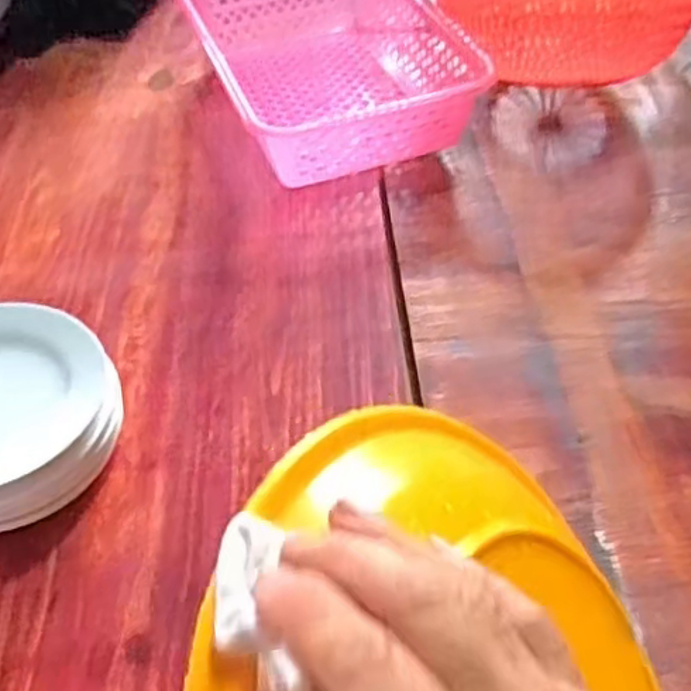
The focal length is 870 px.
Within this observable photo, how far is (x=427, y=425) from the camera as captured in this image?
32.4 centimetres

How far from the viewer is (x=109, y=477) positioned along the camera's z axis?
54.8cm

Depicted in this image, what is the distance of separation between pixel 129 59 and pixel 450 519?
0.78 metres

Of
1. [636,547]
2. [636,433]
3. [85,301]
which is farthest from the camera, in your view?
[85,301]

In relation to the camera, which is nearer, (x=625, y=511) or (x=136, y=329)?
(x=625, y=511)

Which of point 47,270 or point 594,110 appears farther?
point 594,110

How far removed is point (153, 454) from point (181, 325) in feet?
0.40

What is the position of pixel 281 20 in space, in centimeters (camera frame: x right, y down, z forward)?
(-6.7, -33.8, 91.8)

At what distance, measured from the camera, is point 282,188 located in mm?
761

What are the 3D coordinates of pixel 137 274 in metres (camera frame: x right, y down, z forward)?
(-0.165, -0.057, 0.687)

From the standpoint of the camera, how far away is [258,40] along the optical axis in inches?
35.91

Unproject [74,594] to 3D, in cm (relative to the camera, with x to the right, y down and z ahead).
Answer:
(-15.7, 14.4, 49.1)

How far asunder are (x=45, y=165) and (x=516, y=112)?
1.479 feet

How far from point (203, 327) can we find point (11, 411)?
0.567 feet

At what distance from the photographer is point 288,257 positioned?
0.70 m

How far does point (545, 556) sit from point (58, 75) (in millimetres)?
795

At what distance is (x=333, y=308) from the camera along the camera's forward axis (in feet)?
2.16

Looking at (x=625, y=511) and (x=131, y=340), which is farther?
(x=131, y=340)

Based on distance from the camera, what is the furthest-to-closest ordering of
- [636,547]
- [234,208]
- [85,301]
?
[234,208]
[85,301]
[636,547]

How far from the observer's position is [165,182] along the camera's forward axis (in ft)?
2.54

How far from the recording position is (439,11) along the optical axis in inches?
32.18

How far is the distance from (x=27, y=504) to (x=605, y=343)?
16.41 inches

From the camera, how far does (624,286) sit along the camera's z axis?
0.70 meters
